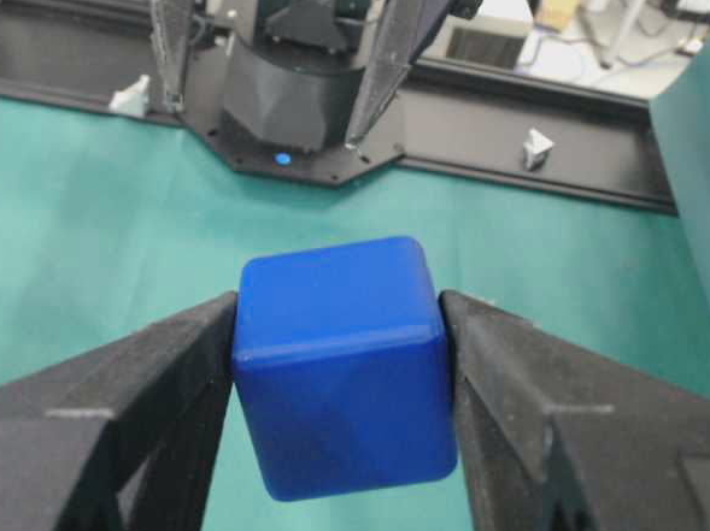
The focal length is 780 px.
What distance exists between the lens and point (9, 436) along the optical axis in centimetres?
8.2

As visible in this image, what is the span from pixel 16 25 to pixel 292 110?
277 millimetres

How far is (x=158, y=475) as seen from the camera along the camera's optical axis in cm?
11.8

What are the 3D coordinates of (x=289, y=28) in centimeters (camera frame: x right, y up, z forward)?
(-4.9, 18.0, 59.9)

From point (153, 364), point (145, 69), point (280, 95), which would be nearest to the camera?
point (153, 364)

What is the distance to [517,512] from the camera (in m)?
0.12

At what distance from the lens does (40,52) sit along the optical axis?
67.6 centimetres

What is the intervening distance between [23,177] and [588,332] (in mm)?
442

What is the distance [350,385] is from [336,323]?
0.01 m

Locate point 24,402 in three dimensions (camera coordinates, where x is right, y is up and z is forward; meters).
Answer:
(-0.039, -0.016, 0.091)

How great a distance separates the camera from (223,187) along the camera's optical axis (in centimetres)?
62.1

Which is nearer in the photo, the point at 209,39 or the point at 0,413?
the point at 0,413

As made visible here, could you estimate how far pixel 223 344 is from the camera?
140 mm

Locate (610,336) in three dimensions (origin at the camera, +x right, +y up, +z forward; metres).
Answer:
(0.196, -0.055, 0.603)

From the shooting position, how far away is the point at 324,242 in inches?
23.85

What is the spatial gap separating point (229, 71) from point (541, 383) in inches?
22.52

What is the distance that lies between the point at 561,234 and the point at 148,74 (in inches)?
15.06

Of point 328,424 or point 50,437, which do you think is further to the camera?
point 328,424

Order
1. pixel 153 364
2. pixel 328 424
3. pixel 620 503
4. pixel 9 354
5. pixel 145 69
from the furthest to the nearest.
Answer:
1. pixel 145 69
2. pixel 9 354
3. pixel 328 424
4. pixel 153 364
5. pixel 620 503

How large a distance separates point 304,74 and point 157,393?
1.698 feet

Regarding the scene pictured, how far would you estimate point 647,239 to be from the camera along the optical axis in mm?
678

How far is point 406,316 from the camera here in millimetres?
136

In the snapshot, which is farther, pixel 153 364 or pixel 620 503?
pixel 153 364
